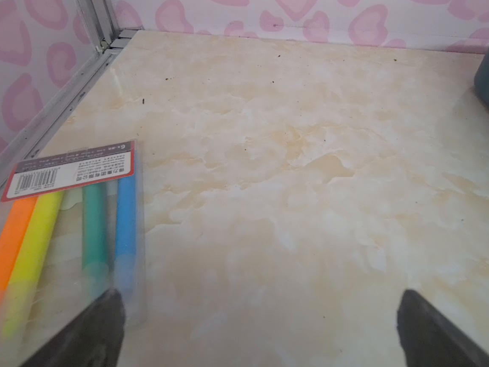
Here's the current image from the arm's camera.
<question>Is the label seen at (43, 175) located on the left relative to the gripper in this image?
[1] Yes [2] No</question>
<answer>[1]</answer>
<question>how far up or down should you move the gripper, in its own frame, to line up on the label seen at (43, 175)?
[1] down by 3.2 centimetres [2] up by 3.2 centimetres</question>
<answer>[1]</answer>
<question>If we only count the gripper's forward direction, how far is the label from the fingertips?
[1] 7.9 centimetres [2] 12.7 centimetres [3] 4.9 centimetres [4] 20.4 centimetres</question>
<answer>[2]</answer>
